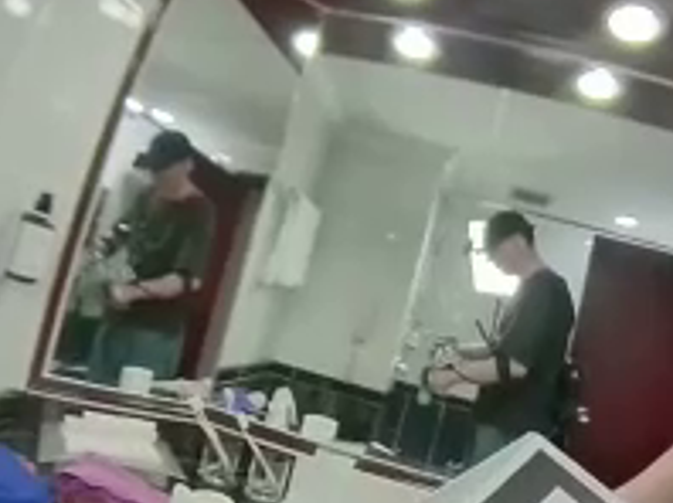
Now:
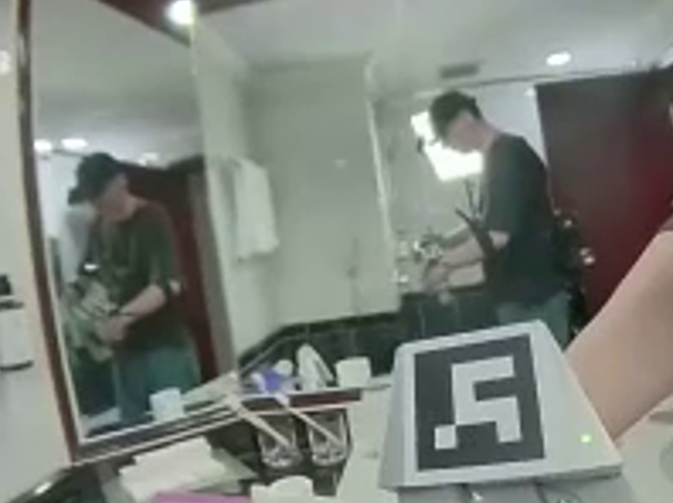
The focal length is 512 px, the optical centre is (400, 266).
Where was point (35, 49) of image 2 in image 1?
[167, 17]
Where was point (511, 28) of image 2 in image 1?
[592, 176]
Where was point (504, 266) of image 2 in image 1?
[502, 394]
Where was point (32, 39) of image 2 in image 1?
[168, 7]
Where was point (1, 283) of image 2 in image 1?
[44, 200]
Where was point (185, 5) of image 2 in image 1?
[312, 38]
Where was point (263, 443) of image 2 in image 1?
[205, 455]
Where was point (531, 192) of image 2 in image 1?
[553, 333]
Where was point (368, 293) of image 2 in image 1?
[365, 366]
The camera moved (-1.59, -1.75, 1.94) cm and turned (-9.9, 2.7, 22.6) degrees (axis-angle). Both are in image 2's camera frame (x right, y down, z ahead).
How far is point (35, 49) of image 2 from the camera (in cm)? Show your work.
Match in image 1: (167, 17)
Lens distortion: too large to triangulate
Depth ≈ 88.5 cm
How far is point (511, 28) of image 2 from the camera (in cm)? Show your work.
Match in image 1: (592, 176)
Lens distortion: too large to triangulate
Depth ≈ 216.7 cm
